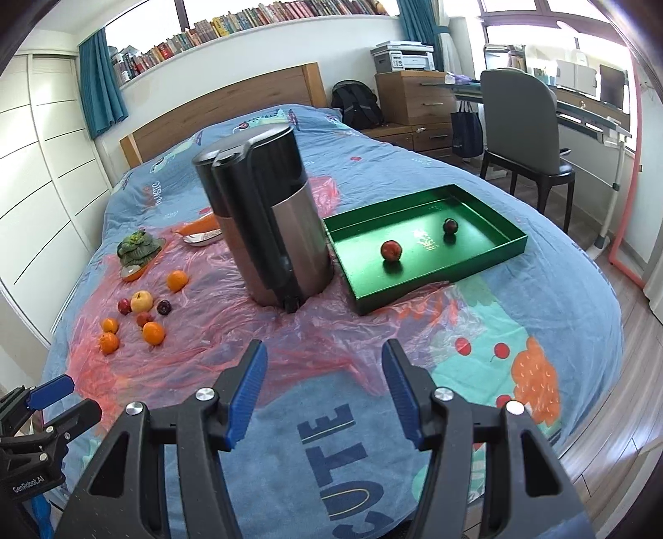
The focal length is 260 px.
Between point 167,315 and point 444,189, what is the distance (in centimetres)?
60.4

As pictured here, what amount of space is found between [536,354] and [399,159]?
713mm

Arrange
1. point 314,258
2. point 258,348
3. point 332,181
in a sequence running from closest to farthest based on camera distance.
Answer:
point 258,348 < point 314,258 < point 332,181

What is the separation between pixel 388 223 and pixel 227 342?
0.347m

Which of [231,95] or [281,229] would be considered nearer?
[281,229]

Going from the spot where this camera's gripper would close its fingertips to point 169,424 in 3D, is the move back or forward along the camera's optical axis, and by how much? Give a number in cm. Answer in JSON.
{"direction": "back", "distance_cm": 6.6}

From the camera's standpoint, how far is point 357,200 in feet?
1.792

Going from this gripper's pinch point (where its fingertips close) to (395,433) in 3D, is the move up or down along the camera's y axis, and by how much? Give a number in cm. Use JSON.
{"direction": "down", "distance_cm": 11.3}

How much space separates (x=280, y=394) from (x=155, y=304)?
355mm

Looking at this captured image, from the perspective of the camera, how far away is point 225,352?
314mm

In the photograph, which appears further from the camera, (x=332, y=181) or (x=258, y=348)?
(x=332, y=181)

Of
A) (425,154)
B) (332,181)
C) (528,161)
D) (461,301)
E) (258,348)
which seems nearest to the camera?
(258,348)

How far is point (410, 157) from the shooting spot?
75.4cm

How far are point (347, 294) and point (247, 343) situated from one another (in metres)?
0.151

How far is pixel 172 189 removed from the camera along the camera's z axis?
1.058 metres

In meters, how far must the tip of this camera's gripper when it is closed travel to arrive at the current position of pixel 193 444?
0.086

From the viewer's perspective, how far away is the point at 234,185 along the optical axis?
19.3 cm

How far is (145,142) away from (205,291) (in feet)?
5.794

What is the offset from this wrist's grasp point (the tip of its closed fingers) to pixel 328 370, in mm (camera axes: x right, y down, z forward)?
(4, 64, 138)

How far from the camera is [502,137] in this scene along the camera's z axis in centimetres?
83.1

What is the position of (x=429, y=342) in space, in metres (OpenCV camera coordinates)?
(0.117, 0.072, 0.262)

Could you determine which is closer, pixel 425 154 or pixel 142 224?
pixel 142 224

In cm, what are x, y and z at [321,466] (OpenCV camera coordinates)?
(-0.3, 18.3, 19.9)

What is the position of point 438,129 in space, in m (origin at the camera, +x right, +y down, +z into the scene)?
(0.857, -1.119, 1.542)

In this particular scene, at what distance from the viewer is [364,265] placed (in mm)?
395

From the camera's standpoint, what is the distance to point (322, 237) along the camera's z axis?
0.366 m

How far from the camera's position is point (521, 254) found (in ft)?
1.046
